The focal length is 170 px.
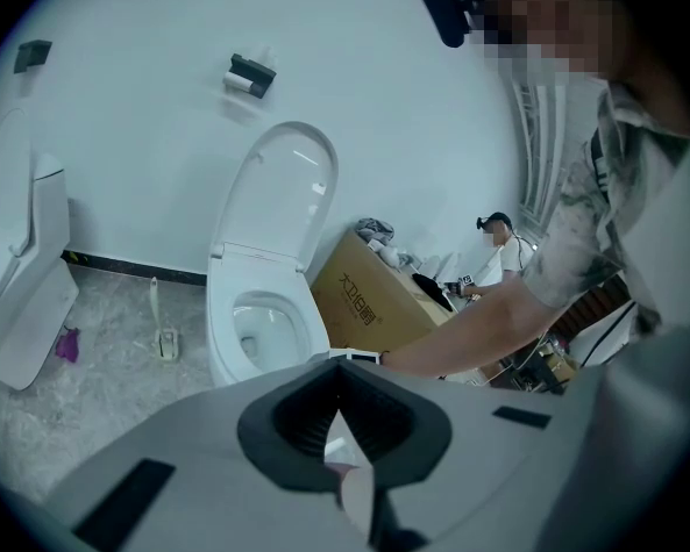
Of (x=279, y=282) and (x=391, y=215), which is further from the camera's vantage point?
(x=391, y=215)

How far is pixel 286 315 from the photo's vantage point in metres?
0.671

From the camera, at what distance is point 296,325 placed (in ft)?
2.060

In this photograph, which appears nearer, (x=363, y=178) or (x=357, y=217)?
(x=363, y=178)

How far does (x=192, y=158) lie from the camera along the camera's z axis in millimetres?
486

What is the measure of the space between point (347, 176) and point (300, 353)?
88.7 cm

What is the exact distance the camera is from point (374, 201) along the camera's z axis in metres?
1.059

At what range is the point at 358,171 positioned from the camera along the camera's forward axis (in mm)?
875

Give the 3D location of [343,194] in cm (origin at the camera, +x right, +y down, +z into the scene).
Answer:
(-0.4, -46.4, 93.7)

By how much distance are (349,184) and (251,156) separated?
22.85 inches

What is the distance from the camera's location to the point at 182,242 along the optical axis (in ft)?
2.240

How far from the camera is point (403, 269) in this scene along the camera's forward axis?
114.5 centimetres

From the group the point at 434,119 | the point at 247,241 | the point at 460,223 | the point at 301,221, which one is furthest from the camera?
the point at 460,223

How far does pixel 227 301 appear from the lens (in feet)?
1.527

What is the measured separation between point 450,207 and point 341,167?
3.929 feet

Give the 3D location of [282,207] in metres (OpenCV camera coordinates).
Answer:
(-0.237, -0.260, 0.610)

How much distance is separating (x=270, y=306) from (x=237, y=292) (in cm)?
17.4

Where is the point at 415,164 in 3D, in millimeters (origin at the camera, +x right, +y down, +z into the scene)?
(472, -728, 987)

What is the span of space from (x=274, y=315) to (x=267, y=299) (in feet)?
0.300

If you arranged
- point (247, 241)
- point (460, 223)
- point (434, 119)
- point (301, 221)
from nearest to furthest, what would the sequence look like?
point (247, 241)
point (301, 221)
point (434, 119)
point (460, 223)

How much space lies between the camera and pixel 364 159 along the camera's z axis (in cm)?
83.8

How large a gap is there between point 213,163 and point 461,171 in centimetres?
172.0

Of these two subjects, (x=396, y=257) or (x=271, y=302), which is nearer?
(x=271, y=302)
